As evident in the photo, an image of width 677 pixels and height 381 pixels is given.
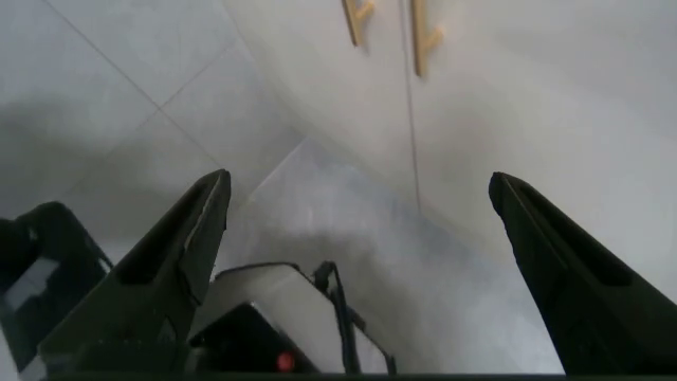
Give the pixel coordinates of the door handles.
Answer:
(424, 38)

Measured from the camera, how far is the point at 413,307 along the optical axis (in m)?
0.796

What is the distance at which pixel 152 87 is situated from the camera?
26.10 inches

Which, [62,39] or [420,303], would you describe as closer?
[62,39]

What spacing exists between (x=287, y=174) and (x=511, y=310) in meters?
0.675

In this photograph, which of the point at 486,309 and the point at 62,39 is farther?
the point at 486,309

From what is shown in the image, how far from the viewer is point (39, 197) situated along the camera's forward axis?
638mm

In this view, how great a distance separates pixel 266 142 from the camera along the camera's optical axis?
958 millimetres

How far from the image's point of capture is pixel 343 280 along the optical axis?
0.861 m

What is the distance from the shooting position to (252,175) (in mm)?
990

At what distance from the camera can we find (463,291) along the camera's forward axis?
2.584 feet

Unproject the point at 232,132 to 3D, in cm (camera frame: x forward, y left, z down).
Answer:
(86.0, 25.9, -13.9)

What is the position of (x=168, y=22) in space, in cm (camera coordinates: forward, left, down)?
(62.3, 30.3, -30.0)

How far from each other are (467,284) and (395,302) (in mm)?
170

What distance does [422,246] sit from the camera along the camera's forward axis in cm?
85.5

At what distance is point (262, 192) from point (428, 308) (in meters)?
0.559

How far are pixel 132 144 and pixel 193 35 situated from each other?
0.249 meters
